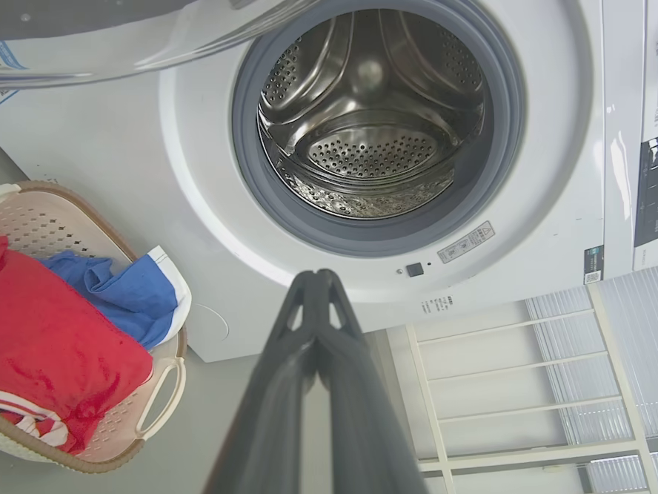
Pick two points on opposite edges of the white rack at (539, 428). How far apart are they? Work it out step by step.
True span ~ 93.1 cm
Edges: (437, 451), (636, 408)
Span in the image = sqrt((636 - 437)**2 + (451 - 408)**2) = 204 px
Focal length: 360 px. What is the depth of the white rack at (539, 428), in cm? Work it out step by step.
Distance = focal length * true span / span in the image = 360 * 93.1 / 204 = 164.3 cm
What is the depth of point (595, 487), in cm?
157.6
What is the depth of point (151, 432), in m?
0.427
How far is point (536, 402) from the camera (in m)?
1.745
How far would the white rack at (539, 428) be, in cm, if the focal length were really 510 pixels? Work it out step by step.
Distance = focal length * true span / span in the image = 510 * 93.1 / 204 = 232.8 cm
